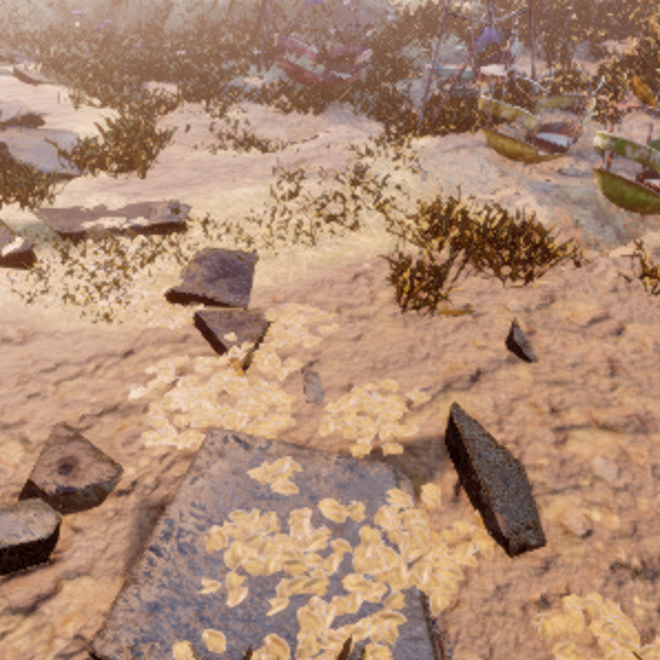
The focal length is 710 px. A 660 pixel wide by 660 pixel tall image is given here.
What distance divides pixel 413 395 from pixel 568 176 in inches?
287

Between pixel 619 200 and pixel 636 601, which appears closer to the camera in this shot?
pixel 636 601

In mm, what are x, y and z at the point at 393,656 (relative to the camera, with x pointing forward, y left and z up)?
(3877, -346, -1603)

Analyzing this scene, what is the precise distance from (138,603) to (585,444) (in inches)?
122

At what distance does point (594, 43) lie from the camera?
773 inches

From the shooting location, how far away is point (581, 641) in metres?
3.93

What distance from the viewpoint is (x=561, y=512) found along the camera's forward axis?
184 inches

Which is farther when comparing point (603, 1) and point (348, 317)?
point (603, 1)

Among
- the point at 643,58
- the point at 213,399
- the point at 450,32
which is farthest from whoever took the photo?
the point at 450,32

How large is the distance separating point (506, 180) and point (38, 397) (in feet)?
25.1

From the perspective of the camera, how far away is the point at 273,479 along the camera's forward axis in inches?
186

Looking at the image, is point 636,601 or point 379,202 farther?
point 379,202

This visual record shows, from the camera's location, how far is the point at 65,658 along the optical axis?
3.97 m

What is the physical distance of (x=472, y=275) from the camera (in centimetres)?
744

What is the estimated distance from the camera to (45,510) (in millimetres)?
4583

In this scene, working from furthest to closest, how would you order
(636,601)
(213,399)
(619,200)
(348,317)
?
(619,200) > (348,317) > (213,399) > (636,601)

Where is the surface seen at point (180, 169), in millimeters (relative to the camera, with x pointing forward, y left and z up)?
(10236, 2121, 2372)

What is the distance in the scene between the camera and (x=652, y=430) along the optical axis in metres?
5.31

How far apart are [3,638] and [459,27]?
21227 mm

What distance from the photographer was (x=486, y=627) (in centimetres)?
401

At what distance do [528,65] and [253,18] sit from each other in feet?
31.3

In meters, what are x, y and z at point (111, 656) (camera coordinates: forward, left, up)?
(3.85, 1.02, -1.53)

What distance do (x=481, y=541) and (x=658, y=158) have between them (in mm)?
5827
